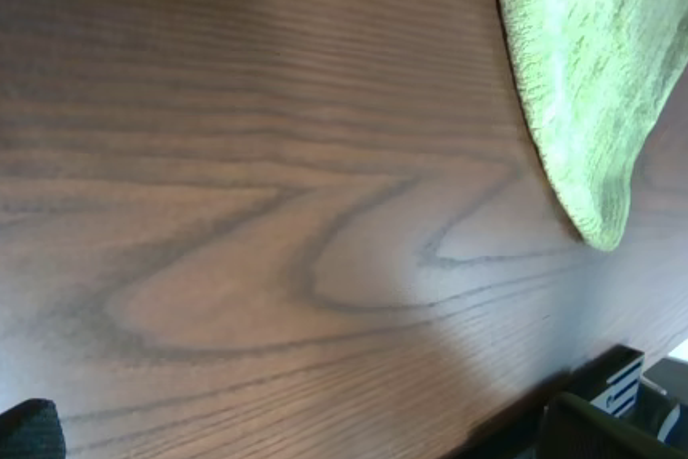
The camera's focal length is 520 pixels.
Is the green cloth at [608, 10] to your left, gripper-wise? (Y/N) N
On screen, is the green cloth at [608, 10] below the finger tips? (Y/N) N.
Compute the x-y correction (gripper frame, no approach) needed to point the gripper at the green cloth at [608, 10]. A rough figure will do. Right 23 cm and up 6 cm.
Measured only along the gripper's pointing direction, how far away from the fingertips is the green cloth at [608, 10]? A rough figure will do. Approx. 34 cm.
